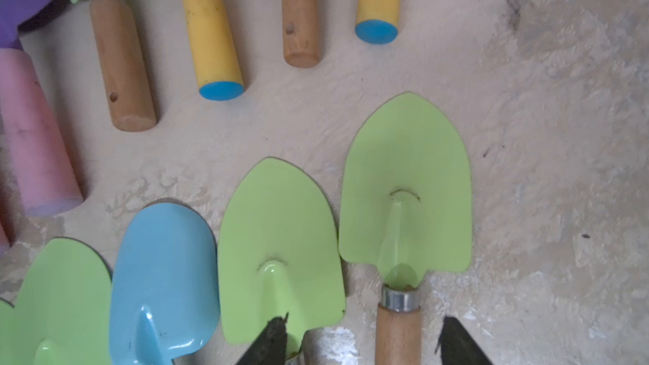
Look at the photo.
Q: If a cloth is pulled across the picture starting from the right edge, which gets covered first: the green shovel at pixel (407, 217) or the yellow handle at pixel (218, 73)?
A: the green shovel
Q: If the camera photo were rotated 360 degrees, which side of the green shovel at pixel (407, 217) would the yellow handle appear on: right or left?
A: left
Q: If someone viewed this photo upside down, would the yellow handle look higher than the green shovel at pixel (407, 217) to them?
A: no
Q: Which half, top or bottom, does the light blue shovel at pixel (165, 303) occupy after the frame is given a three-quarter turn clockwise?
A: bottom
